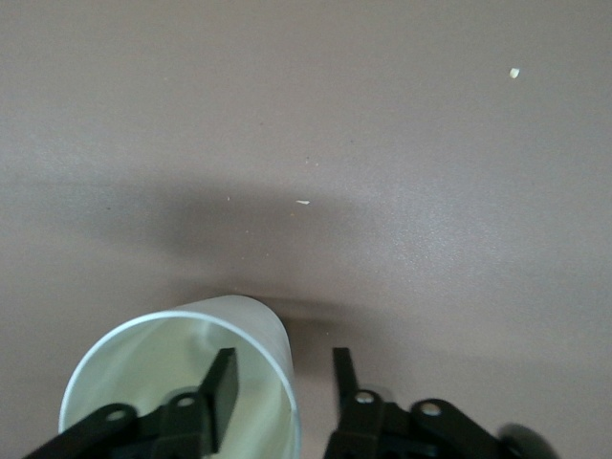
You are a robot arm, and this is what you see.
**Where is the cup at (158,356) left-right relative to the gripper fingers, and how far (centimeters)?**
5.7 cm left

